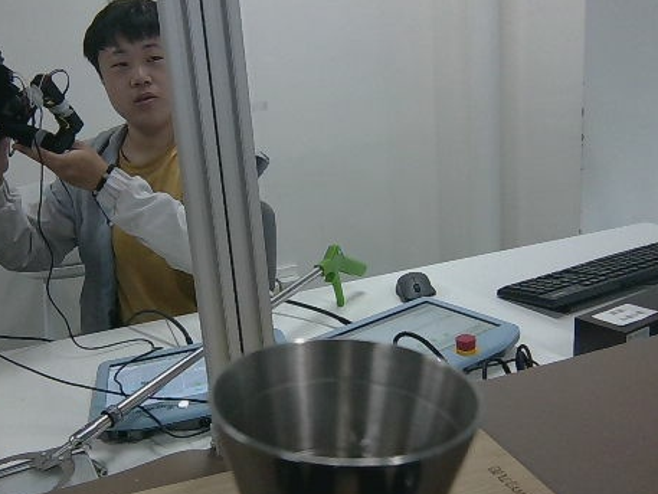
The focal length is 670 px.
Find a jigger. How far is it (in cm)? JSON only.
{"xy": [346, 434], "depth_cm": 16.4}
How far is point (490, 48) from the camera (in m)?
2.475
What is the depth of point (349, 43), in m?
2.595
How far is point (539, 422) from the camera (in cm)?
63.2
